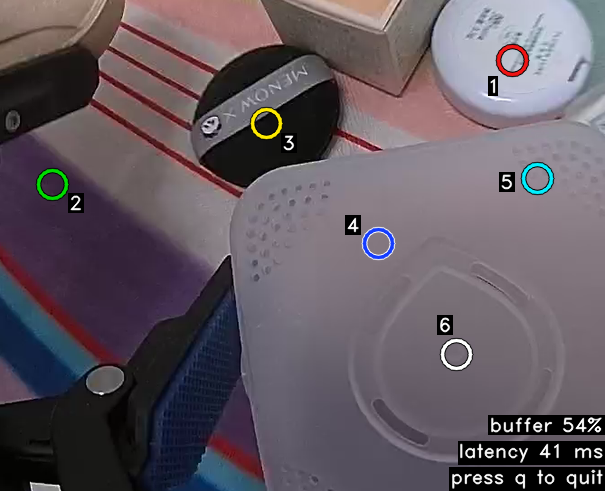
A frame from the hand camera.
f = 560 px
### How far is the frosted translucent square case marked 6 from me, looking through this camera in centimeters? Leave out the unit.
9.8

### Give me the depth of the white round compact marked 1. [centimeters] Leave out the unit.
16.6

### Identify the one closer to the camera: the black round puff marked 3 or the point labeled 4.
point labeled 4

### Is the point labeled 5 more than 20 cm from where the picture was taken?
No

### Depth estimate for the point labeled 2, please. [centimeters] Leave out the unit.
22.6

